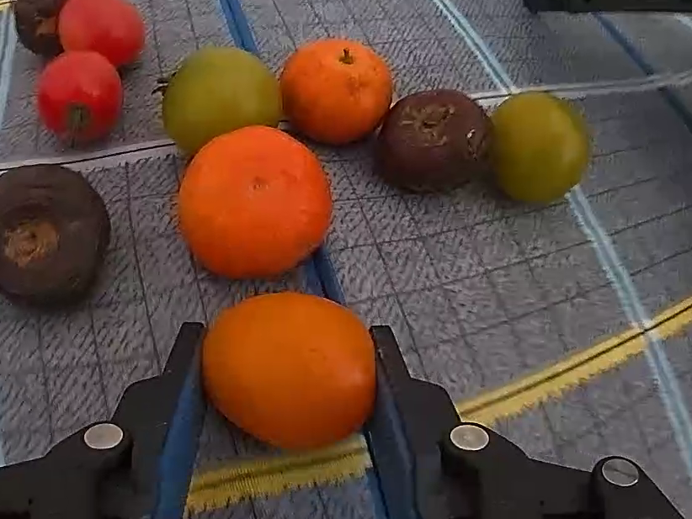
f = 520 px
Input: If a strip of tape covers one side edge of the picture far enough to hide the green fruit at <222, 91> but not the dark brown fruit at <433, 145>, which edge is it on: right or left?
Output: left
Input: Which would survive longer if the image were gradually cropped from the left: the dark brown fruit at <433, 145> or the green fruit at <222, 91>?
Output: the dark brown fruit
